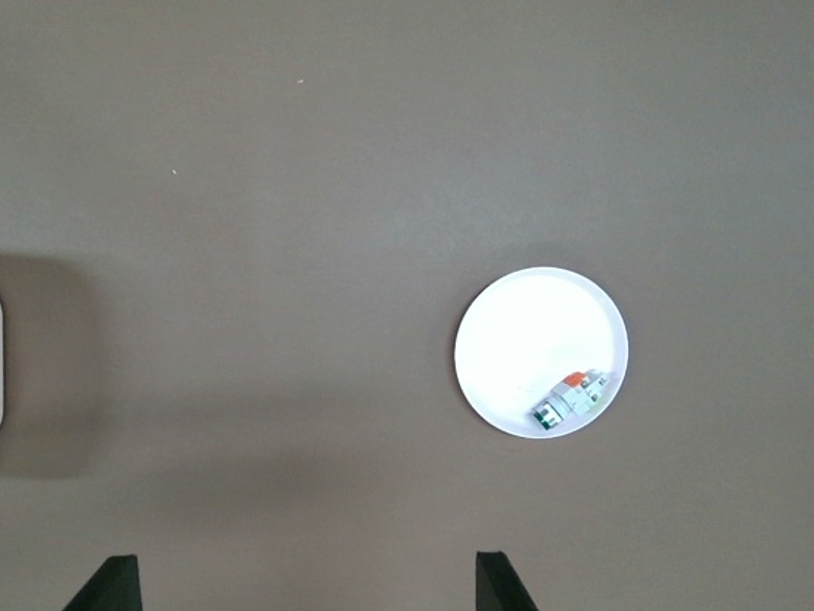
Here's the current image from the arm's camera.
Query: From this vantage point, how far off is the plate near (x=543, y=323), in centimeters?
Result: Somewhere near 62.0 centimeters.
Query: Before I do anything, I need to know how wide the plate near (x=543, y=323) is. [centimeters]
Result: Probably around 18.5 centimeters.
